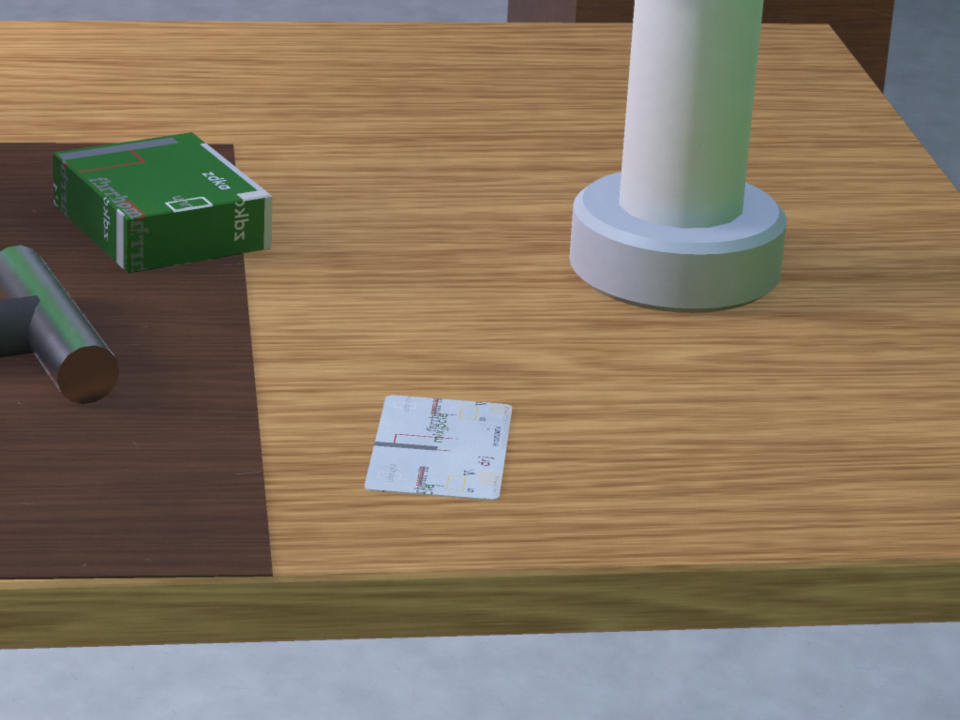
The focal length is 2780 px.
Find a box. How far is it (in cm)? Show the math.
Pixel: (161, 202)
Edges: (67, 216), (260, 187)
Apparent size = sqrt((260 - 67)**2 + (216 - 187)**2) = 195 px
Actual size ~ 9.8 cm
Distance = focal length * actual size / apparent size = 2780 * 9.8 / 195 = 139.7 cm
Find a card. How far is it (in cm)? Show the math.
Pixel: (440, 448)
Edges: (375, 442), (504, 452)
Apparent size = sqrt((504 - 375)**2 + (452 - 442)**2) = 129 px
Actual size ~ 5.3 cm
Distance = focal length * actual size / apparent size = 2780 * 5.3 / 129 = 114.2 cm
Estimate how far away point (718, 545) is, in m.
1.082
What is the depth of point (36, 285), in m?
1.203
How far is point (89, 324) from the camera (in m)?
1.177
